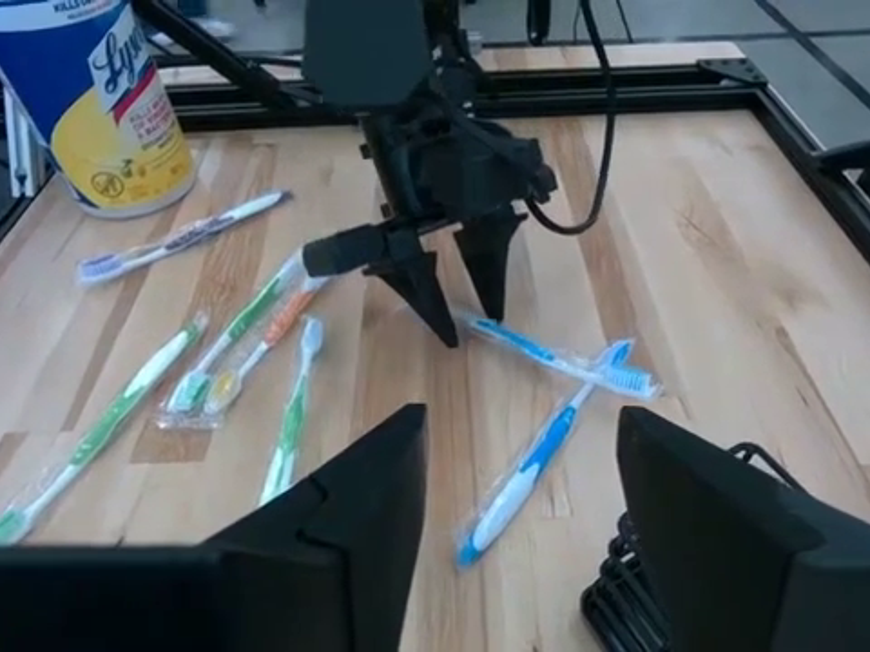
fingertip approach offset of the blue-and-white toothbrush at x=501, y=509 - 17.2 centimeters
gripper-frame up/down to the blue-and-white toothbrush at x=501, y=509 - 15.2 centimeters down
